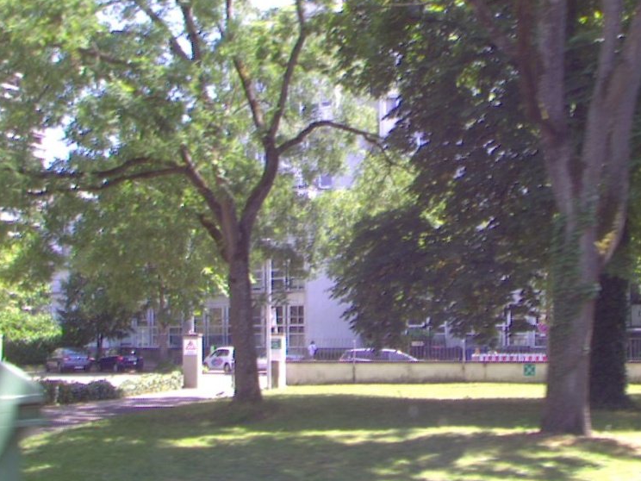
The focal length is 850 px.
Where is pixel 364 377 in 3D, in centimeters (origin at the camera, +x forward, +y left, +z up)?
(2931, -155, -462)

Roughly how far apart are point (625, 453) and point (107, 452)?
6.40 meters

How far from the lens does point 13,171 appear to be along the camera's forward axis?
15279 mm

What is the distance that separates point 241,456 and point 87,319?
47929mm

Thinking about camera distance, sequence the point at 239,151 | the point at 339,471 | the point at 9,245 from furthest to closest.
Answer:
the point at 9,245 → the point at 239,151 → the point at 339,471

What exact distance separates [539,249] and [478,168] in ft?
11.8

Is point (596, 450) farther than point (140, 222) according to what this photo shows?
No

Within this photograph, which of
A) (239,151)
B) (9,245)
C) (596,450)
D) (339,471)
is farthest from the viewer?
(9,245)

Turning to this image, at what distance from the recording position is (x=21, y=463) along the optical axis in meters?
4.09

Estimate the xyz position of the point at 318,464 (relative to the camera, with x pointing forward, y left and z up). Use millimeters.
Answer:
(9225, 16, -2386)

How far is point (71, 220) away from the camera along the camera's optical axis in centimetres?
1852

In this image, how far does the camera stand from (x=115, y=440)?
39.9 feet

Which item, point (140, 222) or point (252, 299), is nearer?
point (252, 299)

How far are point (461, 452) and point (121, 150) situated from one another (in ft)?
34.6

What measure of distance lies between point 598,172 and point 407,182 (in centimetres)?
1292

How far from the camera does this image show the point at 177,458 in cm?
991

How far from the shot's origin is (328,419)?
14.8 meters

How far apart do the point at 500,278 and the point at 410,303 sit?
2124 mm

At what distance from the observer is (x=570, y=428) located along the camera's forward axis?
10.7 m

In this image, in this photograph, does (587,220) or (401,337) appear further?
(401,337)

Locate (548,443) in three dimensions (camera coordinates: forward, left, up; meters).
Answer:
(10.07, -2.81, -2.39)

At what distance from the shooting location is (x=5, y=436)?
12.8 ft

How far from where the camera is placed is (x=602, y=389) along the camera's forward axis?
17.0 m
